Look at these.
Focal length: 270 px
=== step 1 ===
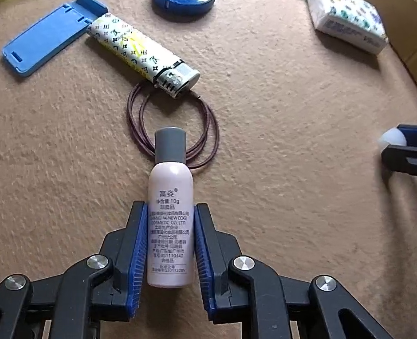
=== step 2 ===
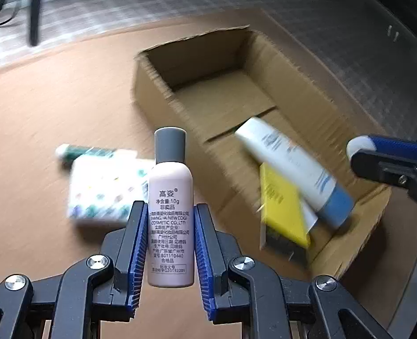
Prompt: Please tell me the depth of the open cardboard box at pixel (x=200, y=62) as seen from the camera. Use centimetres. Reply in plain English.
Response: The camera is 30.0 cm from the open cardboard box at pixel (x=200, y=62).

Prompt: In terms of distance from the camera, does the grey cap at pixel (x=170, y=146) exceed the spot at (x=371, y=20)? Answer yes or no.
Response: No

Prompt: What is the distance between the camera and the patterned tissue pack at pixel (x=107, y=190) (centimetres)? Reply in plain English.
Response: Around 19.8 cm.

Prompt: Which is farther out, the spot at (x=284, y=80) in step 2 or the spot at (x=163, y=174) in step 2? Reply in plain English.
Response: Probably the spot at (x=284, y=80) in step 2.

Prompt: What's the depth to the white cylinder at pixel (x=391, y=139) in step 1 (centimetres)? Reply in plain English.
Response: It's 16.8 cm away.

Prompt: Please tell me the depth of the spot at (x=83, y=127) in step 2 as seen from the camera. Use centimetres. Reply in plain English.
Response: Estimated at 24.8 cm.

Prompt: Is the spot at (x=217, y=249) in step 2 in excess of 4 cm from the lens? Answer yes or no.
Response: Yes

